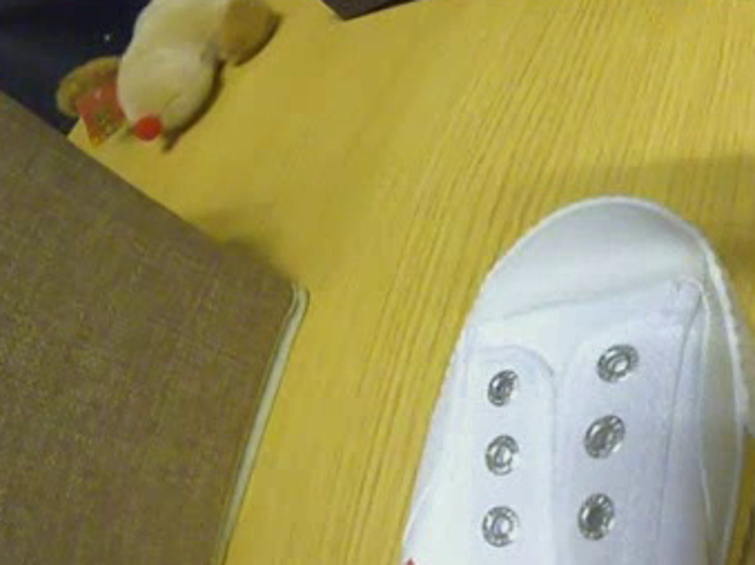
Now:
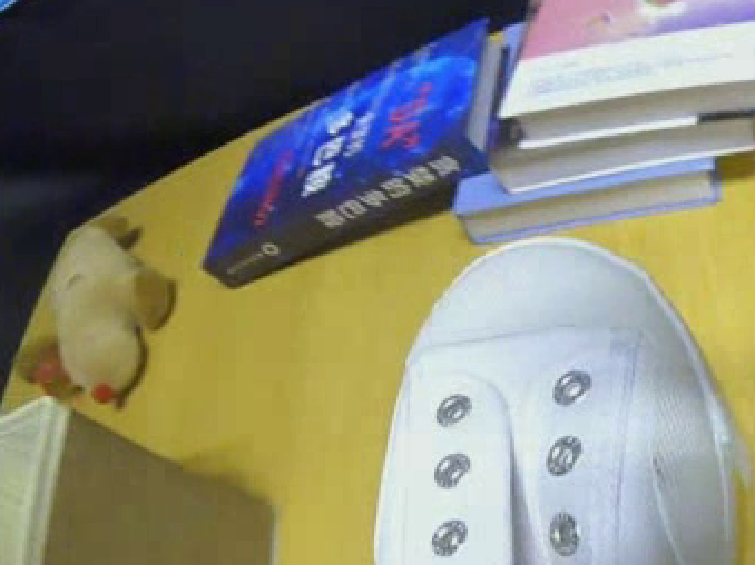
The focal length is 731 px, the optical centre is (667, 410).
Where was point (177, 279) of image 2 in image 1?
[285, 11]
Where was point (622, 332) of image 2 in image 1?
moved
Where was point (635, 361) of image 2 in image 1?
moved
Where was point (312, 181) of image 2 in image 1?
out of view
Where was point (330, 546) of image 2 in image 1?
[349, 376]
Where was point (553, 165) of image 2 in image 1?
out of view
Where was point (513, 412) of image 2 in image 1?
moved
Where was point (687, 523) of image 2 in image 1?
moved
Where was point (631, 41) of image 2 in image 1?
out of view
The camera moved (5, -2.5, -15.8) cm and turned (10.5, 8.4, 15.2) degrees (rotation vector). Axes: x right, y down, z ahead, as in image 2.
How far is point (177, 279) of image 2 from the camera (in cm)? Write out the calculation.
Same point in image 1: (285, 11)
Lens distortion: too large to triangulate
Depth by eye: about 55.9 cm
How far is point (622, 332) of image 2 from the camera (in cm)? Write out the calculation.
Same point in image 1: it moved, so can't triangulate
Depth by eye: about 17.1 cm
